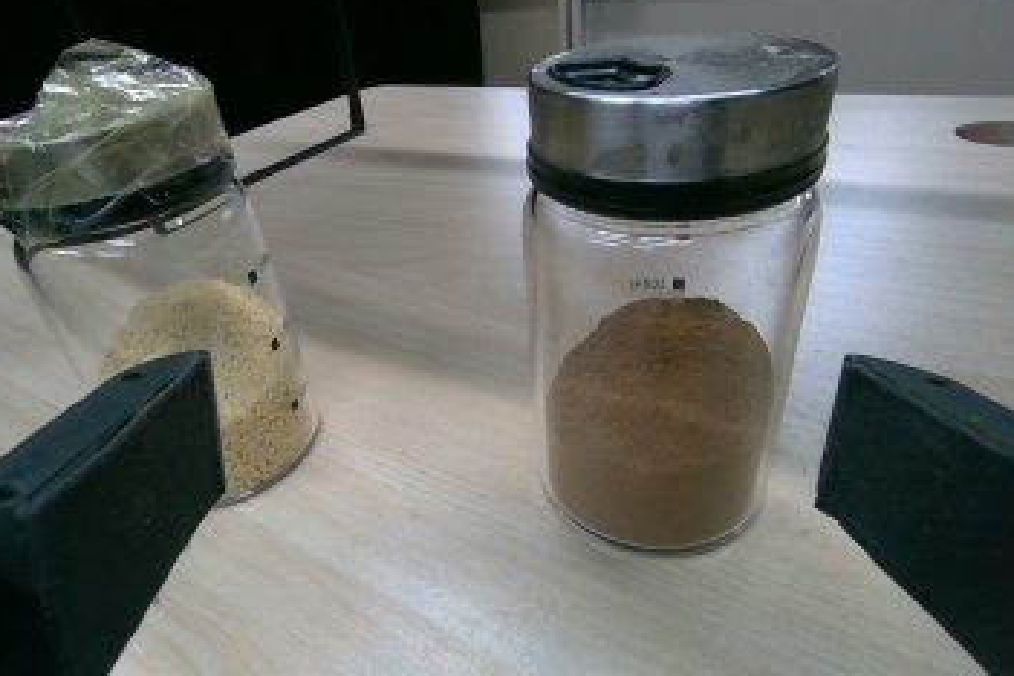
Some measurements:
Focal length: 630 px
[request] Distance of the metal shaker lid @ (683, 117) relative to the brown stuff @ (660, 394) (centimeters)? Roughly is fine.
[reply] About 5 centimeters
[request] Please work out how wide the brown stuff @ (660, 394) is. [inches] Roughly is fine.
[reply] About 2 inches
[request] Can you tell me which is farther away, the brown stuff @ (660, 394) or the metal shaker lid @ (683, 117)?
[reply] The brown stuff
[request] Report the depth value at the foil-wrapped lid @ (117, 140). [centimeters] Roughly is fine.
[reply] About 13 centimeters
